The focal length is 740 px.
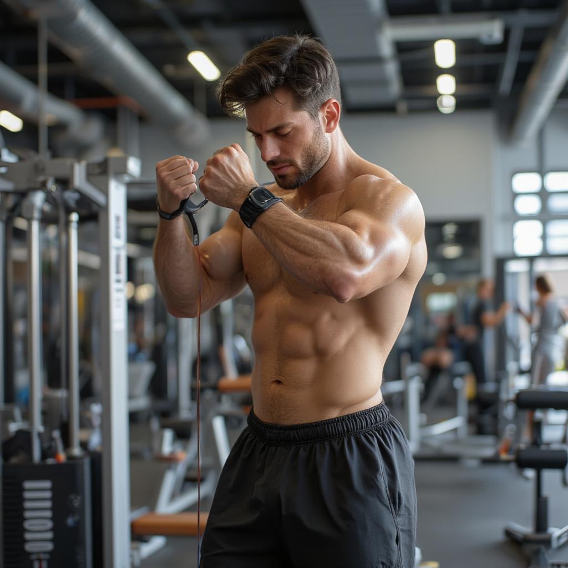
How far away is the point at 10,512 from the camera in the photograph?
2654mm

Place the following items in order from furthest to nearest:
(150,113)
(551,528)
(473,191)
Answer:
(473,191) > (150,113) > (551,528)

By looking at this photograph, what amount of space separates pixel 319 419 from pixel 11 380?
13.0ft

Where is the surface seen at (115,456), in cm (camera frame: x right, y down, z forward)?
(-63, 64, 276)

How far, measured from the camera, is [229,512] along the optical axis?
1.52 m

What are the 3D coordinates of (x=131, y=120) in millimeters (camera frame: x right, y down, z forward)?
(-2068, -2218, 10070)

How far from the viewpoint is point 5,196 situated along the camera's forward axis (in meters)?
2.87

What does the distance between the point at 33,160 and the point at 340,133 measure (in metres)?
1.55

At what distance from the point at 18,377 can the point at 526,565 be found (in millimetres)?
6124

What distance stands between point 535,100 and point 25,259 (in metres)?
5.96

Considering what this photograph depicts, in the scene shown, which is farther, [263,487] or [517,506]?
[517,506]

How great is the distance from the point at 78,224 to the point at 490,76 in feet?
24.8

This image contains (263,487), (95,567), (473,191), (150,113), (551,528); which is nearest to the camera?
(263,487)

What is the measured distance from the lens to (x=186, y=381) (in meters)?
5.40

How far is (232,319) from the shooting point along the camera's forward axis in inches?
257

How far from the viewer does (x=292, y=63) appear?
4.87 ft

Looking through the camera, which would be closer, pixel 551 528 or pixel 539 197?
pixel 551 528

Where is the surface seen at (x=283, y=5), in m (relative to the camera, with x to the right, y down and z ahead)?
(-0.01, -2.66, 7.10)

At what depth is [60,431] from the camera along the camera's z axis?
2.98 m

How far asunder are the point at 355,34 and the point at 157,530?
485 cm

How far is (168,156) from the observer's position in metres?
10.2

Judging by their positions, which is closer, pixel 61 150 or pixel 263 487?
pixel 263 487

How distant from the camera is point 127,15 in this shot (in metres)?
7.19
